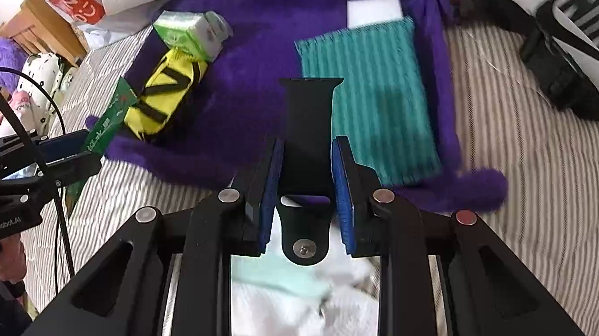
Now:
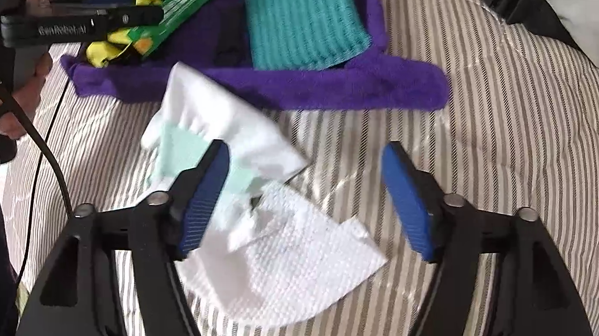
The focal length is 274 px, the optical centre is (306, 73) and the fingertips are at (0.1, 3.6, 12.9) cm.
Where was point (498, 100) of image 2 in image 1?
[545, 193]
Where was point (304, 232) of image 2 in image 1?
[368, 324]
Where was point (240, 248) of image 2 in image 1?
out of view
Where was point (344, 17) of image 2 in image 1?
[420, 134]
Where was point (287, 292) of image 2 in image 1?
out of view
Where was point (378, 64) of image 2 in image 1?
[448, 185]
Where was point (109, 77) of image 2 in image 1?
[146, 151]
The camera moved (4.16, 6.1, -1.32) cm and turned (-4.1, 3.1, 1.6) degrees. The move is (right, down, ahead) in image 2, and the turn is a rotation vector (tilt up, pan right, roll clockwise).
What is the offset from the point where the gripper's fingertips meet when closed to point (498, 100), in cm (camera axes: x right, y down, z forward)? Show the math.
In image 1: (545, 193)
Lens distortion: too large to triangulate
Depth ≈ 17.0 cm
Right of the camera ≈ 14.6 cm
Down from the camera ≈ 2.1 cm
From the fingertips = (right, down, depth) − fingertips = (14.6, 2.1, 17.0) − (0.1, 3.6, 12.9) = (14.5, -1.5, 4.1) cm
If I closed now, would that point be between the fingertips? no
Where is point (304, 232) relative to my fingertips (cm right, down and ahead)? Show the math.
In image 1: (368, 324)
Lens distortion: too large to triangulate
Depth ≈ 15.3 cm
Right of the camera ≈ -0.1 cm
Down from the camera ≈ 10.2 cm
From the fingertips = (right, down, depth) − fingertips = (-0.1, 10.2, 15.3) − (0.1, 3.6, 12.9) = (-0.2, 6.6, 2.4) cm
If I closed now, would that point be between the fingertips? no
